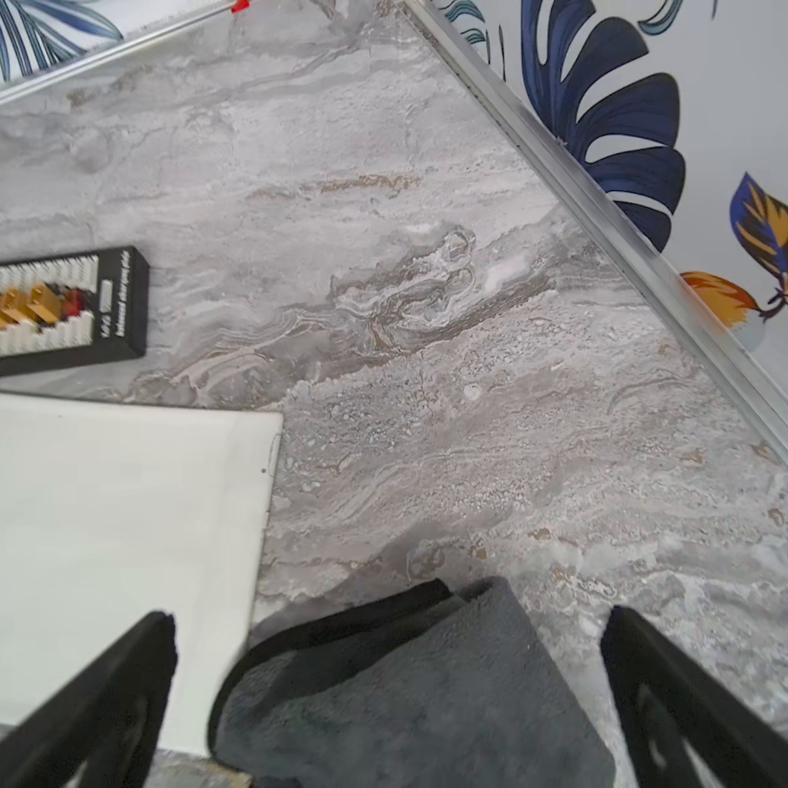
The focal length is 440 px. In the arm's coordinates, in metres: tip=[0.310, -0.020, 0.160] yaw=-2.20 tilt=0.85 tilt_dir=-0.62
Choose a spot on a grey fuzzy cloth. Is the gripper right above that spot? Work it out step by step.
Grey fuzzy cloth: at (412, 691)
Where the gripper would land: (406, 608)
Gap right in the picture ≈ 0.003 m
Gap up in the picture ≈ -0.033 m
Picture right, in the arm's axes = (cos(yaw), sin(yaw)) = (cos(-2.20), sin(-2.20)) = (-0.589, -0.808)
Picture up, in the arm's axes = (-sin(yaw), cos(yaw)) = (0.808, -0.589)
Move = gap right * picture right + gap up * picture up = 0.003 * (-0.589, -0.808) + (-0.033) * (0.808, -0.589) = (-0.028, 0.017) m
Goal = tip + move = (0.310, -0.020) + (-0.028, 0.017) = (0.282, -0.003) m
Length of the move = sqrt((-0.028)^2 + 0.017^2) = 0.033 m
Lined up (within 0.02 m)? 0.033 >= 0.02, so no
